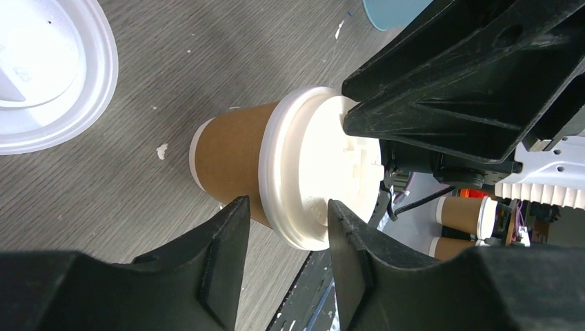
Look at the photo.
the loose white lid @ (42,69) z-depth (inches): 5.3
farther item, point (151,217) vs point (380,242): point (151,217)
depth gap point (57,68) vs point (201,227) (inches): 1.5
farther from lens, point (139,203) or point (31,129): point (139,203)
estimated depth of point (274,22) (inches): 9.8
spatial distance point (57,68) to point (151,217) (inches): 3.7
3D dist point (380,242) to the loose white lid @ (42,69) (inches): 6.4
